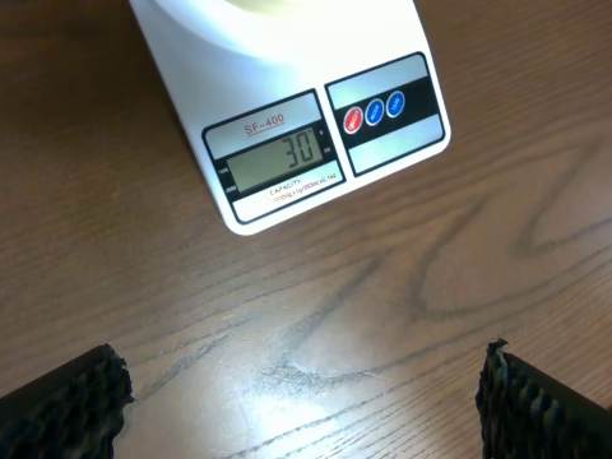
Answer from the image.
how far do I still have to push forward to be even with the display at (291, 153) About 0.155 meters
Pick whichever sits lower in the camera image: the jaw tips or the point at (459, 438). The point at (459, 438)
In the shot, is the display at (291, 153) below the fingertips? No
